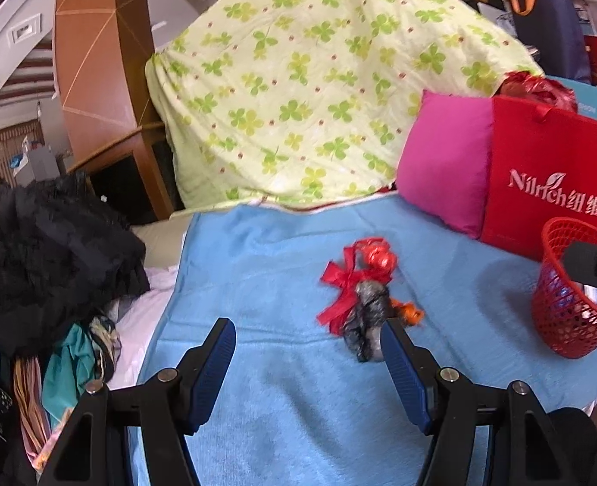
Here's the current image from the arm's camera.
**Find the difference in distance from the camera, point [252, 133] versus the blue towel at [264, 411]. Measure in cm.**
67.1cm

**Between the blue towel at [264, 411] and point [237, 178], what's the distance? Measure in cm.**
87.1cm

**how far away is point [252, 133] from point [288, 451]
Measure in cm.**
101.1cm

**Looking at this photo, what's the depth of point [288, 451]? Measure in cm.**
24.8cm

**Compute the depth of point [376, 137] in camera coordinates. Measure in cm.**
97.0cm

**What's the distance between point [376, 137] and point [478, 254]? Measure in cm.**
67.4cm

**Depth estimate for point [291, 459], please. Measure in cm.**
23.8cm

